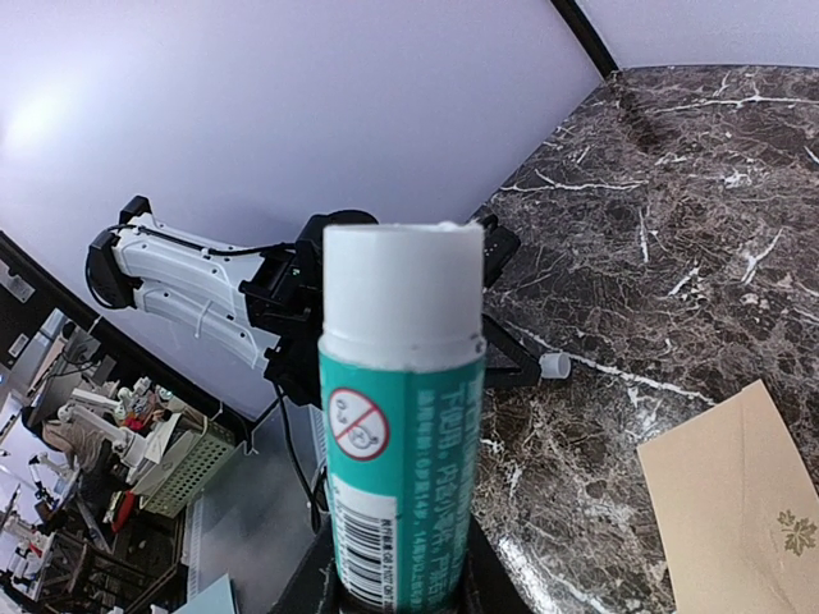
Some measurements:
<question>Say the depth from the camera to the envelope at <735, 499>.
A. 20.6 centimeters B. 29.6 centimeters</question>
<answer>A. 20.6 centimeters</answer>
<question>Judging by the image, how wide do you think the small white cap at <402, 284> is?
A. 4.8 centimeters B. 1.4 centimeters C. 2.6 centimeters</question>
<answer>B. 1.4 centimeters</answer>
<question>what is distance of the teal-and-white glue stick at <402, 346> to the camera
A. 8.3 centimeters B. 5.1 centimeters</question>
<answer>B. 5.1 centimeters</answer>
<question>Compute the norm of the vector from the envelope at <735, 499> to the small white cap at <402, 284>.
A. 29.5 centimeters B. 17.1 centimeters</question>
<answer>A. 29.5 centimeters</answer>
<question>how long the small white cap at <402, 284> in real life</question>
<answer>2.0 centimeters</answer>
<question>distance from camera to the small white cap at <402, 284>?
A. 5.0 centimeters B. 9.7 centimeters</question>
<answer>A. 5.0 centimeters</answer>
